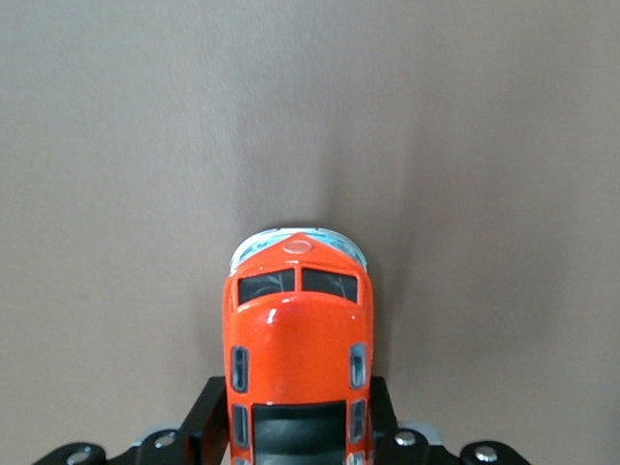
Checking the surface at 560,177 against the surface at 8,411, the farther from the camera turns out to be the surface at 8,411.
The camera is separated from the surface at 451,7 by 0.146 metres.
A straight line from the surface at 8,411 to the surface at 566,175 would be 0.231 metres long.
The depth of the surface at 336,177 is 0.157 metres.
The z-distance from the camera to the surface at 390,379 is 0.173 metres.
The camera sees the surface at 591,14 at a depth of 0.145 metres.
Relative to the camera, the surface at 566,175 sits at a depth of 0.154 metres.
